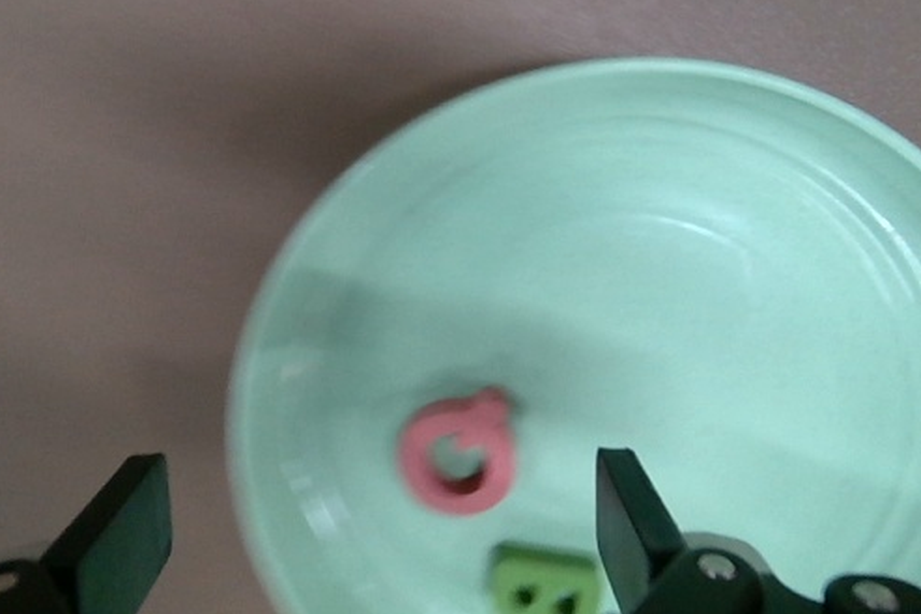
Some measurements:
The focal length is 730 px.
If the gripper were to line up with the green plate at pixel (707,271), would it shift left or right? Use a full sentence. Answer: Compared with the jaws, the green plate at pixel (707,271) is off to the right.
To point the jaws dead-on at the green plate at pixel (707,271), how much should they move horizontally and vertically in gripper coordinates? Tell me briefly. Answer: Shift 0.084 metres right and 0.038 metres up.
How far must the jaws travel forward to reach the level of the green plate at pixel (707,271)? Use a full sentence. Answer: The green plate at pixel (707,271) lies ahead of the gripper tips, along the gripper axis, by 0.030 metres.
